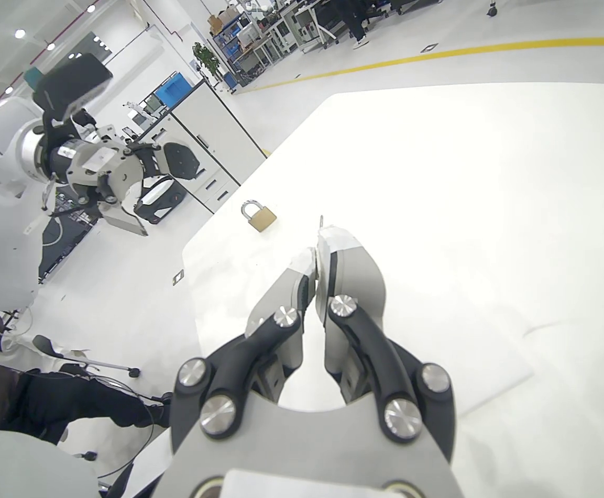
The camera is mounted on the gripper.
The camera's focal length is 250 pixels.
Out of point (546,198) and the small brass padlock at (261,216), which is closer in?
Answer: point (546,198)
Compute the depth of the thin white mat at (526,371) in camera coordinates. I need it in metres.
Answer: 0.162 metres or so.
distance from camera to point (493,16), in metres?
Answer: 1.887 metres from the camera.
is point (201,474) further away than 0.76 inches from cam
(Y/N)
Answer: Y
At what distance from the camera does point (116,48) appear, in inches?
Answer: The camera is 184.8 inches from point (116,48).
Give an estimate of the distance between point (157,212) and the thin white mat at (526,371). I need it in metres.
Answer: It comes to 3.979 metres.
